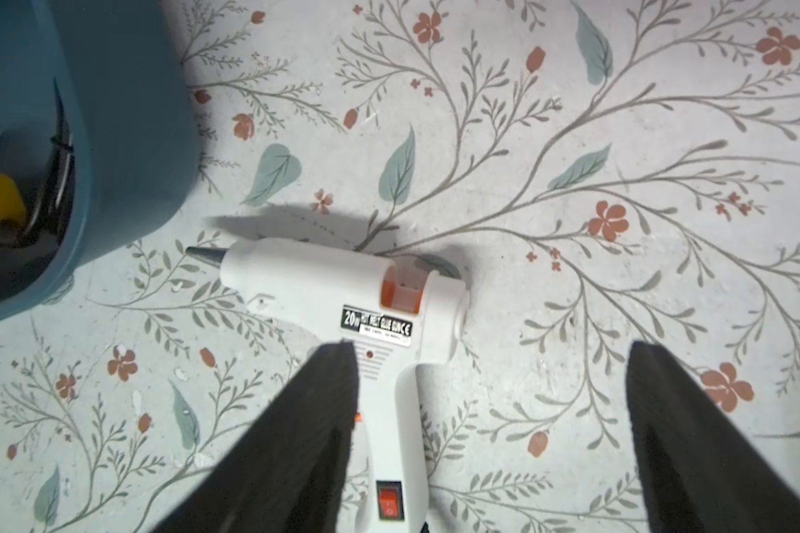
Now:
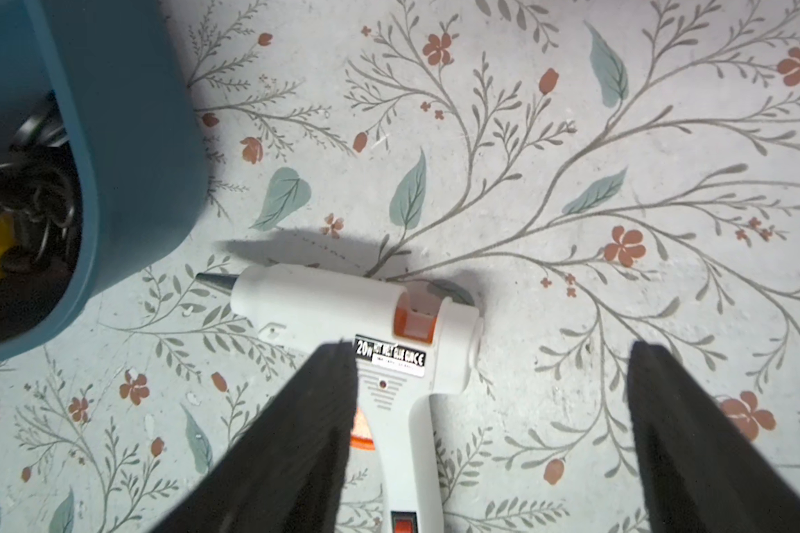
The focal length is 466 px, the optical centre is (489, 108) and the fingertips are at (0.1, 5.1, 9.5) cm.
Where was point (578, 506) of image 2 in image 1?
[561, 478]
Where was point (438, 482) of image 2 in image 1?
[424, 455]
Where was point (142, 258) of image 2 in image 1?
[131, 231]
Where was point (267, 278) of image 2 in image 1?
[257, 251]
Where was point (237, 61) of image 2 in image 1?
[230, 38]
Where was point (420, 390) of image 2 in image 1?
[406, 360]
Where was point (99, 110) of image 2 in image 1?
[95, 83]
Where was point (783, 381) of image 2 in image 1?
[761, 353]
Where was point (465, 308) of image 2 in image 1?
[452, 281]
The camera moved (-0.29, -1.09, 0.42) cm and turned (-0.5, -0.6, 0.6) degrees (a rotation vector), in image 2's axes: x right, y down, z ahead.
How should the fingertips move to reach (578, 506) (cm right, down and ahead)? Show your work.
In image 1: (561, 478)
Lens distortion: small
With the camera's turn undone = (561, 478) rotated by (0.5, 0.6, -0.6) degrees = (569, 471)
Disparity in y = 471 - 506 = -35 px
Pixels from centre = 471 - 108 = 363 px
Depth = (focal length * move down - pixels from centre * move ahead) / disparity = (466 * (-1.09) - 363 * 0.42) / (-35) = (-507.94 - 152.46) / (-35) = -660.4 / (-35) = 18.9 cm
Right of the camera: about 3.6 cm
Down from the camera: about 15.1 cm
From the fingertips = (right, down, depth) - fingertips = (3.6, 15.1, 18.9) - (0.1, 5.1, 9.5) = (3.5, 10.0, 9.4) cm
Would the fingertips close on that exact spot? no
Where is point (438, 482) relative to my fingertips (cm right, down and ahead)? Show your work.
In image 1: (424, 455)
Lens distortion: small
With the camera's turn undone = (424, 455) rotated by (0.5, 0.6, -0.6) degrees = (433, 449)
Disparity in y = 449 - 482 = -33 px
Pixels from centre = 449 - 108 = 341 px
Depth = (focal length * move down - pixels from centre * move ahead) / disparity = (466 * (-1.09) - 341 * 0.42) / (-33) = (-507.94 - 143.22) / (-33) = -651.16 / (-33) = 19.7 cm
Right of the camera: about -2.2 cm
Down from the camera: about 14.8 cm
From the fingertips = (right, down, depth) - fingertips = (-2.2, 14.8, 19.7) - (0.1, 5.1, 9.5) = (-2.3, 9.7, 10.2) cm
Would the fingertips close on that exact spot? no
